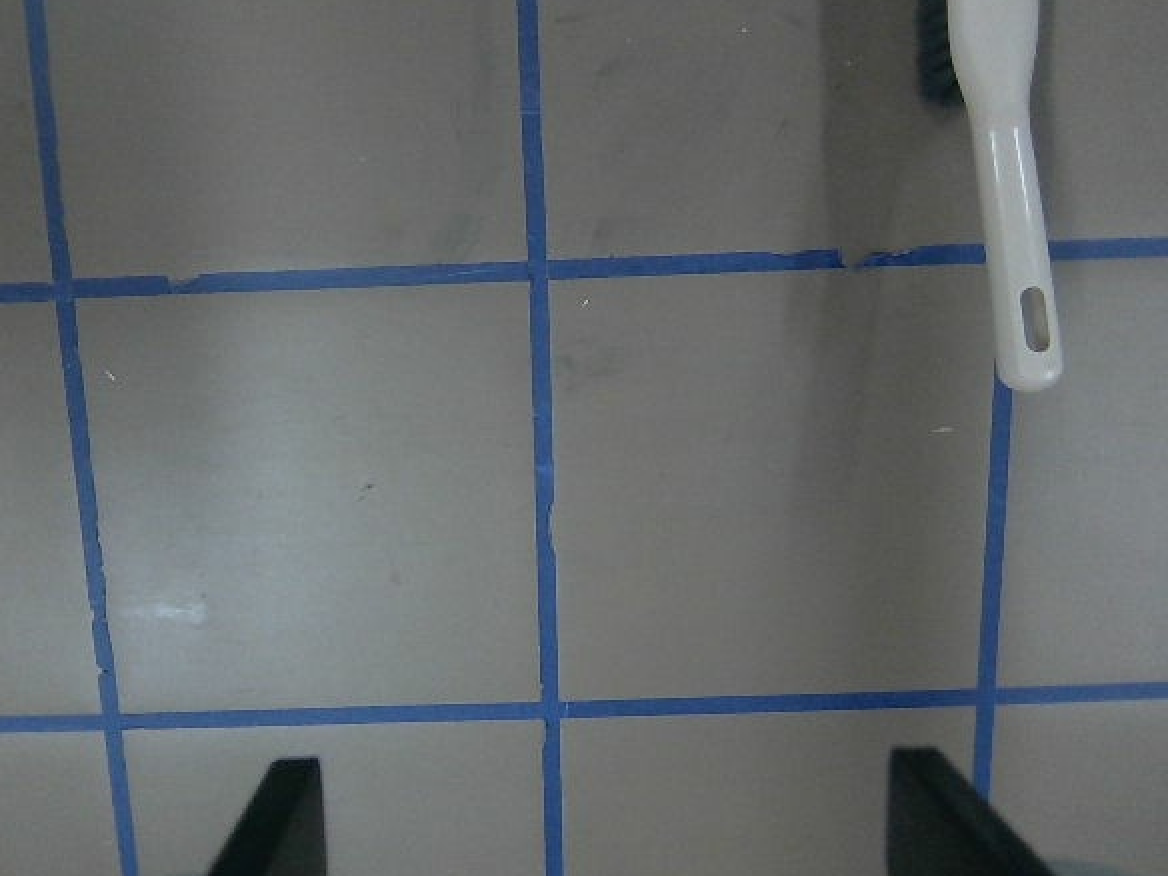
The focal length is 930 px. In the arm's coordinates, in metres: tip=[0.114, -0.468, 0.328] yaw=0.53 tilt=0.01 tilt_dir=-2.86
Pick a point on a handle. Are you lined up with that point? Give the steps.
Handle: at (1029, 333)
Where the gripper would land: (565, 486)
Offset right in the image ≈ 0.195 m
Offset up in the image ≈ 0.074 m
Image right, in the arm's axes = (cos(yaw), sin(yaw)) = (cos(0.53), sin(0.53)) = (0.863, 0.506)
Image up, in the arm's axes = (-sin(yaw), cos(yaw)) = (-0.506, 0.863)
Move = offset right × image right + offset up × image up = 0.195 × (0.863, 0.506) + 0.074 × (-0.506, 0.863) = (0.131, 0.163) m
New position = tip + move = (0.114, -0.468) + (0.131, 0.163) = (0.245, -0.305) m
Distance to move = √(0.131² + 0.163²) = 0.209 m
Lined up (within 0.02 m)? 0.209 ≥ 0.02, so no
